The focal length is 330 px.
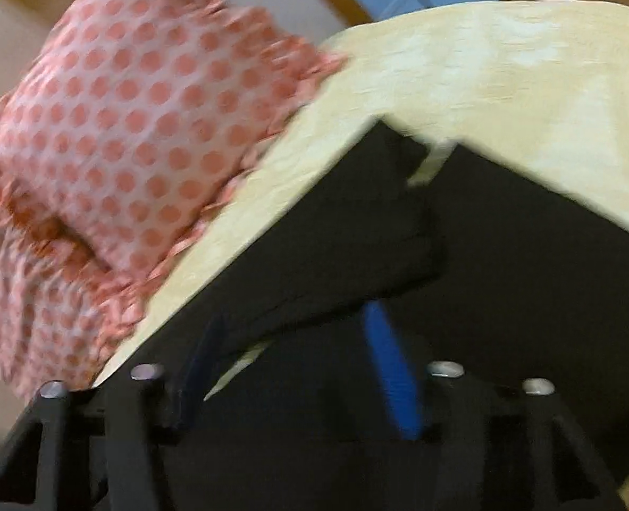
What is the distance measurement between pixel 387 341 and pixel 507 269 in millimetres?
66

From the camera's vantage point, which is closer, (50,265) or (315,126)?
(315,126)

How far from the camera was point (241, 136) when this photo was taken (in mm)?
367

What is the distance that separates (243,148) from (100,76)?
0.21 meters

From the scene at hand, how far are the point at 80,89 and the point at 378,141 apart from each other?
36.6cm

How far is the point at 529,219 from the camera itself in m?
0.12

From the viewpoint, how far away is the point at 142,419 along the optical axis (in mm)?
60

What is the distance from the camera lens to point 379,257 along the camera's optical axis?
0.17m

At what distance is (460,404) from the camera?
68 millimetres

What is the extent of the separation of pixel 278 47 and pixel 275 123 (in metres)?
0.13

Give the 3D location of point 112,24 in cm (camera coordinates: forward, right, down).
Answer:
(27.5, -25.2, -28.4)

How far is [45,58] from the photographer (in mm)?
279

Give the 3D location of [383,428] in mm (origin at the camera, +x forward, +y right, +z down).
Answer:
(128, 31, 76)

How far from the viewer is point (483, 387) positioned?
0.07m

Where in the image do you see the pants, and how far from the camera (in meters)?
(350, 271), 0.182 meters

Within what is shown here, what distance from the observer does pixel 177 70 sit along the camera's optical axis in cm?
31.7

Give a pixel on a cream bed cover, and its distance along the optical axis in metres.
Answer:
[535,90], 0.144 metres

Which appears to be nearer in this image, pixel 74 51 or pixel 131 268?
pixel 74 51
